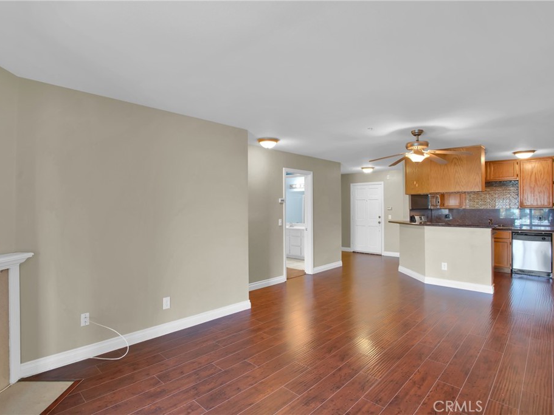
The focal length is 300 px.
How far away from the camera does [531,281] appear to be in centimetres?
574

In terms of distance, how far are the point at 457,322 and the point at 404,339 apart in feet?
3.13

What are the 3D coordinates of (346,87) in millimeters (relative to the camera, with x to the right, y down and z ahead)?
(612, -1069, 2695)

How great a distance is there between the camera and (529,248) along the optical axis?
20.1 feet

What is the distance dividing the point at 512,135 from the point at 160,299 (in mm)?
5238

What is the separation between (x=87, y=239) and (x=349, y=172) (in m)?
7.52

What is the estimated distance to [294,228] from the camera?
25.0 feet

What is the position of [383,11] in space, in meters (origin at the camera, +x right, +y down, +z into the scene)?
(0.58, -1.08, 1.66)

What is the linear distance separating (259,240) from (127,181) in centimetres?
267

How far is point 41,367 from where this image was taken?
2.44 meters

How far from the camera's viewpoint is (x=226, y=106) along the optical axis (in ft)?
10.3

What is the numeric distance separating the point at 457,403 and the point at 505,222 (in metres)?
6.16

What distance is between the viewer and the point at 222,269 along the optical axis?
12.6 feet

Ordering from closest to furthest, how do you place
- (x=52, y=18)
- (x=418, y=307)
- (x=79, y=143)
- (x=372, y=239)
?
(x=52, y=18) < (x=79, y=143) < (x=418, y=307) < (x=372, y=239)

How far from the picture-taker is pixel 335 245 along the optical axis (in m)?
6.90

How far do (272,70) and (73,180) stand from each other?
6.62ft

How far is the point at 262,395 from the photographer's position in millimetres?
2242

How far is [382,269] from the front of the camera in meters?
6.68

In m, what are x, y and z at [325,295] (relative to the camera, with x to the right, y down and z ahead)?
(0.76, 1.39, 4.74)

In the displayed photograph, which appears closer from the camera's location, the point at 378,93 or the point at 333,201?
the point at 378,93

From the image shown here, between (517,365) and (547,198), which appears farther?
(547,198)

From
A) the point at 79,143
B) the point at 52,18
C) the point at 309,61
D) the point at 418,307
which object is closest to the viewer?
the point at 52,18

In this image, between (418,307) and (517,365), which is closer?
(517,365)
